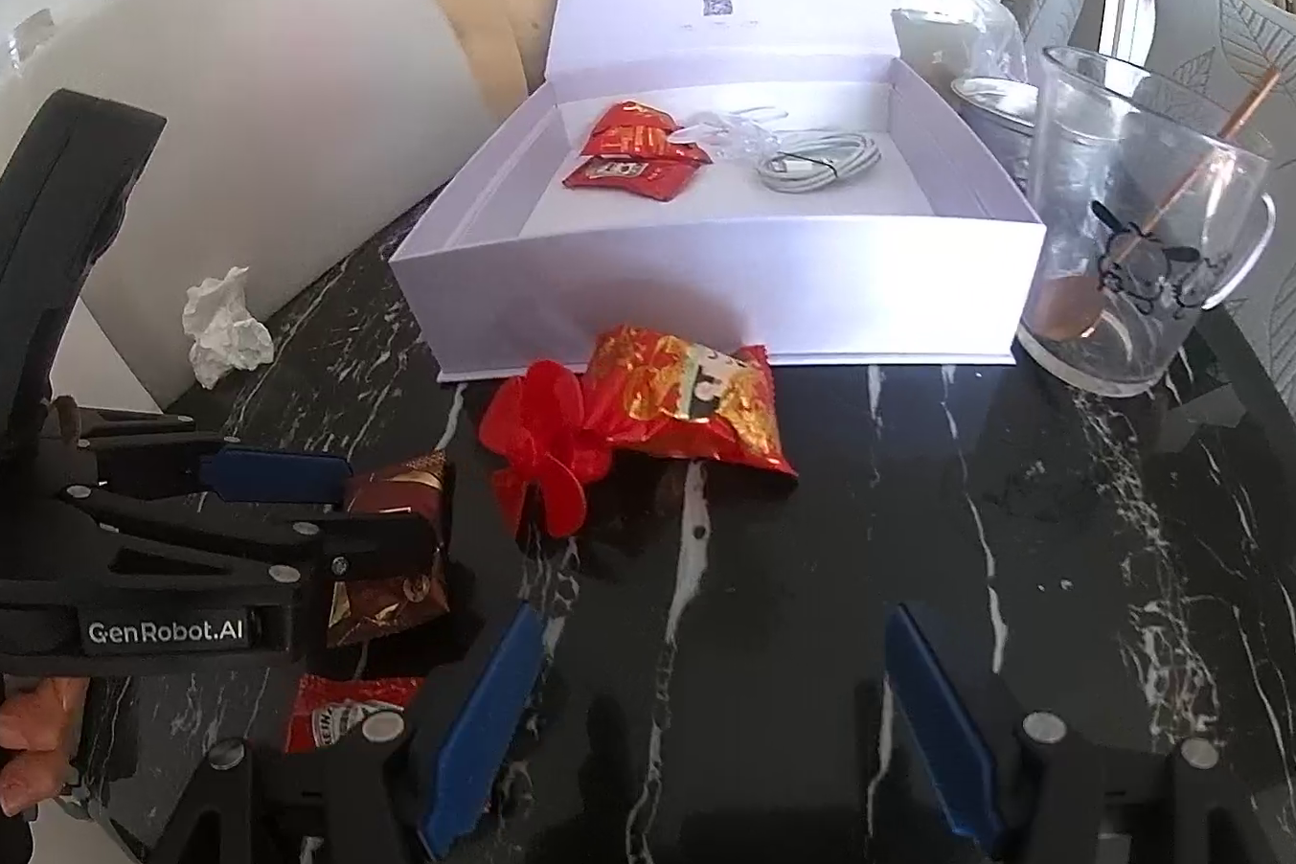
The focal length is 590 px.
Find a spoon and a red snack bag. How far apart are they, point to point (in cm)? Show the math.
Spoon: pixel (1068, 306), depth ≈ 16.9 cm
Red snack bag: pixel (658, 394), depth ≈ 16.5 cm
Gap in the image plane ≈ 14.0 cm
Depth gap = 16.9 - 16.5 = 0.4 cm
Total distance = √(gap in the image plane² + depth gap²) = √(14.0² + 0.4²) = 14.0 cm
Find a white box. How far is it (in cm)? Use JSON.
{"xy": [914, 260], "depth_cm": 17.2}
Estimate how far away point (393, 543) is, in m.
0.14
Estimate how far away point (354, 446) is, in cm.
20.6
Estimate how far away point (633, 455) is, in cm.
19.0
